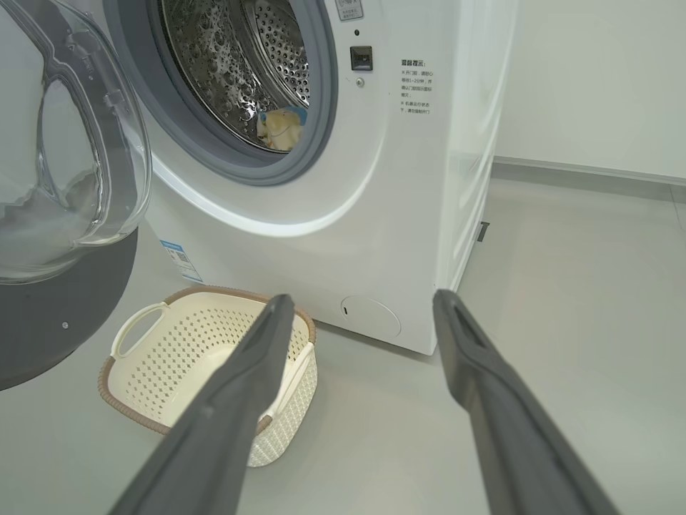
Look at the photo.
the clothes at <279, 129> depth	60.4 cm
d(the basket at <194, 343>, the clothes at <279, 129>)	40.9 cm
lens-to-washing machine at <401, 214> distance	41.7 cm
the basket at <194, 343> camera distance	65.7 cm
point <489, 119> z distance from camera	52.6 cm
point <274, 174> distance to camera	49.9 cm
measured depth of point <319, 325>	70.9 cm
